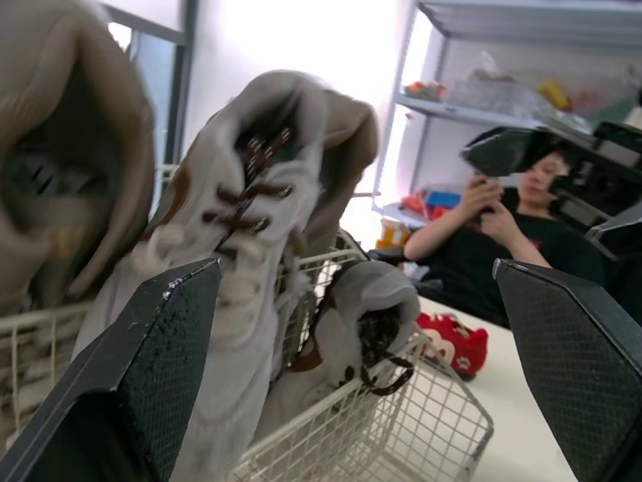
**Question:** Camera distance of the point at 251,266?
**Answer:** It's roughly 15 cm from the lens.

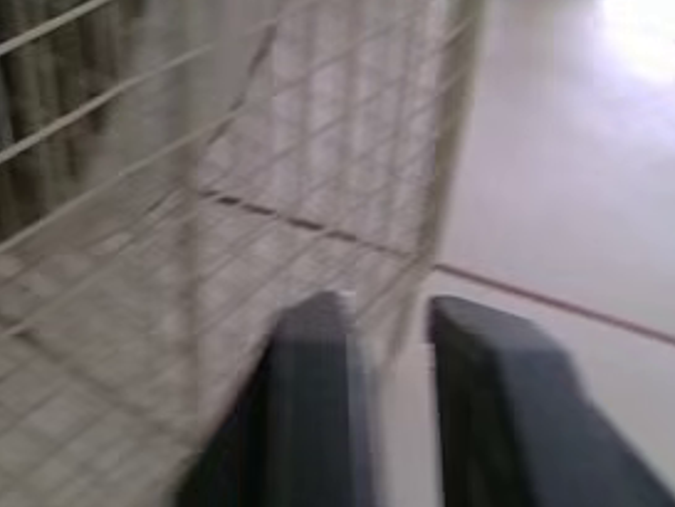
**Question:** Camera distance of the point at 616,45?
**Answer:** It's roughly 44 cm from the lens.

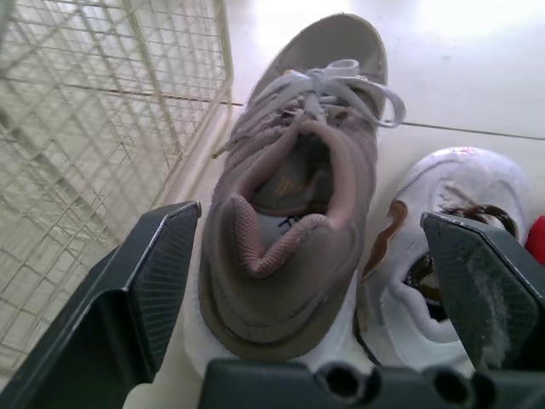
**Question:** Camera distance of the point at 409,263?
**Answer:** It's roughly 14 cm from the lens.

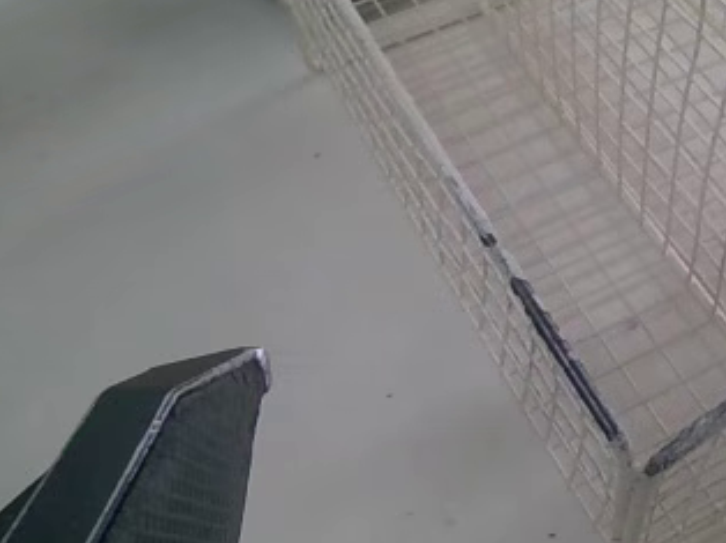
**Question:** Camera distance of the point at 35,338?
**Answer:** It's roughly 33 cm from the lens.

